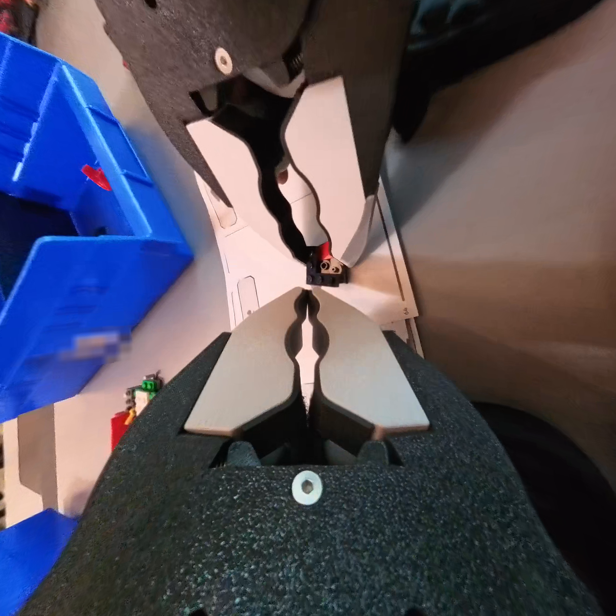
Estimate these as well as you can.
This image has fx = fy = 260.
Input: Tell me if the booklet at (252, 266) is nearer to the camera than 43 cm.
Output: yes
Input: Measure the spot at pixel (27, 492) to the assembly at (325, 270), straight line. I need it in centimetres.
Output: approx 57.8 cm
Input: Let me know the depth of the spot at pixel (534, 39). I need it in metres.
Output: 0.119 m from the camera.
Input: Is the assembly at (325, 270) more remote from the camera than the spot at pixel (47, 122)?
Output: no
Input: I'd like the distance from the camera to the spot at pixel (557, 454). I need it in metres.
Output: Roughly 0.110 m.
